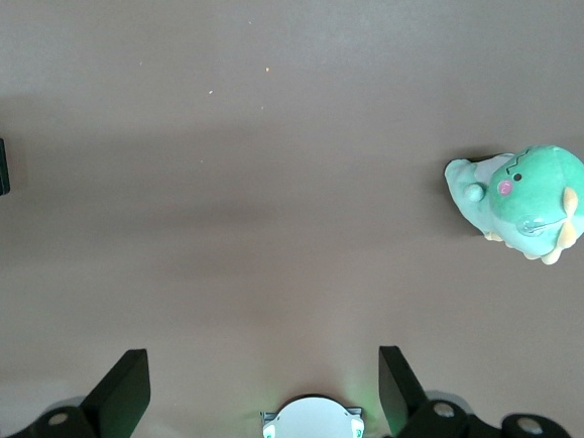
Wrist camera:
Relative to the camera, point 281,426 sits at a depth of 27 in.
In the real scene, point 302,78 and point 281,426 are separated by 23 in, point to point.
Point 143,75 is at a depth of 20 in.
